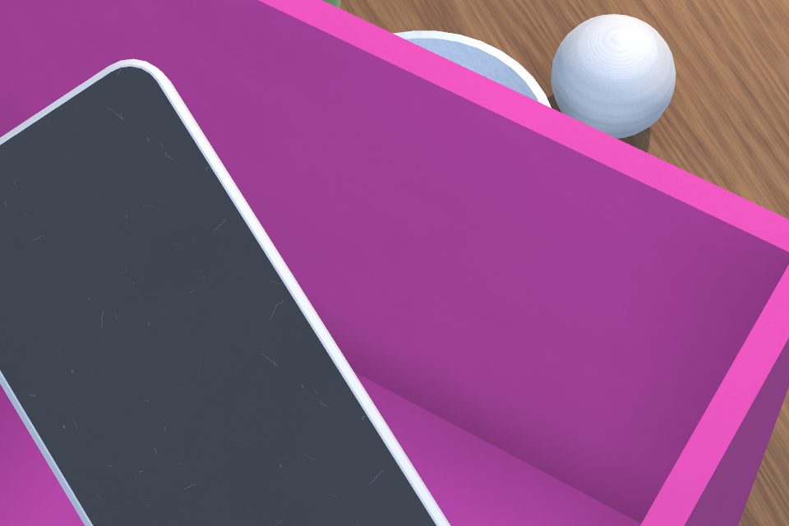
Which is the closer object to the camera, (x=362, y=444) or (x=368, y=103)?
(x=362, y=444)

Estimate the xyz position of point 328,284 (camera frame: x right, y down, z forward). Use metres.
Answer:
(-0.019, 0.006, 0.542)

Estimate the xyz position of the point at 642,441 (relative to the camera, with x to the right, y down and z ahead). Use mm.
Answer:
(66, 48, 513)

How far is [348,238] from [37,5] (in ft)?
0.335

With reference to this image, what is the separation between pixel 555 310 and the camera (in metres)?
0.482

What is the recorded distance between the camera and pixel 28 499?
0.561 meters

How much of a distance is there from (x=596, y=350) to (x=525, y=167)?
0.230 feet

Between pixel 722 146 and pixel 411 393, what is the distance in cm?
14.0

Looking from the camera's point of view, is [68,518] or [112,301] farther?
[68,518]

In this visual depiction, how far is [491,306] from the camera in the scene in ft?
1.637

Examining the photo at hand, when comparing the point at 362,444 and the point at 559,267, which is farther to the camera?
the point at 559,267

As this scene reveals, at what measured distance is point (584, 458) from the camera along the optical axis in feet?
1.774

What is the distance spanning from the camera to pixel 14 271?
431mm

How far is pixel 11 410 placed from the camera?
576 millimetres

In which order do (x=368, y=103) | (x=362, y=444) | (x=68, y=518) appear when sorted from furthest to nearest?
(x=68, y=518) → (x=368, y=103) → (x=362, y=444)

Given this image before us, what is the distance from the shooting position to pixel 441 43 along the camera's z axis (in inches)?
24.41

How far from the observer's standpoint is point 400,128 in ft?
1.486

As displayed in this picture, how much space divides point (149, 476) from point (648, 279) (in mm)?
123

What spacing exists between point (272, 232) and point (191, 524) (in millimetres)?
133

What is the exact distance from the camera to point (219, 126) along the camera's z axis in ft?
1.648

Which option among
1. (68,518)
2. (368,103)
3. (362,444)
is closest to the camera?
(362,444)

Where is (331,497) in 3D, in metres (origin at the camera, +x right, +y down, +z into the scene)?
(-0.014, 0.051, 0.417)

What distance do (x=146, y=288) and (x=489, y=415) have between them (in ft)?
0.510
